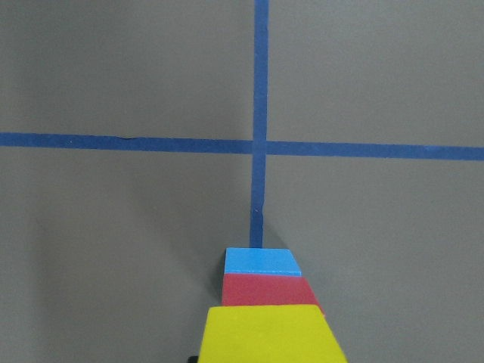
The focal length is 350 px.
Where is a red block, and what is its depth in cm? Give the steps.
Position in the image: (244, 289)
Opposite edges: (223, 288), (314, 295)
Size in pixels = √((314 − 223)² + (295 − 288)²) = 91 px
Real size ≈ 5.2 cm
Distance = focal length × real size / size in pixels = 350 × 5.2 / 91 = 20.0 cm
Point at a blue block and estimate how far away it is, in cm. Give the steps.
Position in the image: (268, 261)
Opposite edges: (225, 260), (296, 262)
Size in pixels = √((296 − 225)² + (262 − 260)²) = 71 px
Real size ≈ 4.8 cm
Distance = focal length × real size / size in pixels = 350 × 4.8 / 71 = 23.7 cm
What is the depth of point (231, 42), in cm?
25.2
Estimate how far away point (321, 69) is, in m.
0.26
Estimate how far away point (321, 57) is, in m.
0.25
